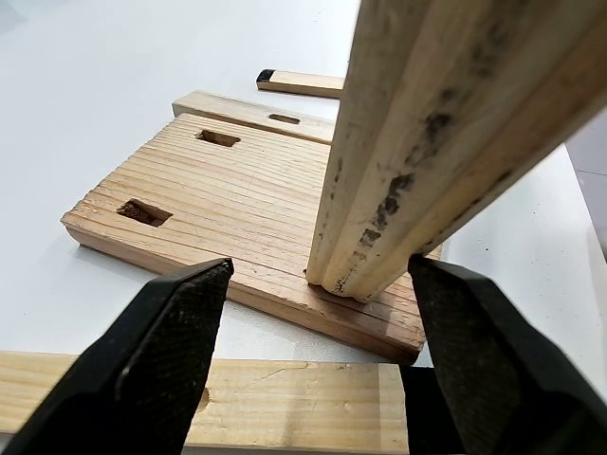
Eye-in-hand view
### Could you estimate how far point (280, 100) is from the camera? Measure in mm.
303 mm

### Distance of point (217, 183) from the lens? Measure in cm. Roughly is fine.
20 cm

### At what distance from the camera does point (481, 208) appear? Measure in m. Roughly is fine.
0.07 m

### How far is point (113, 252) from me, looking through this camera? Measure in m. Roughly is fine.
0.18 m

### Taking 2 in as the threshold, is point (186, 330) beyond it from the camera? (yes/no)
yes

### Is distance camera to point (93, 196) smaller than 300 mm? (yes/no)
yes

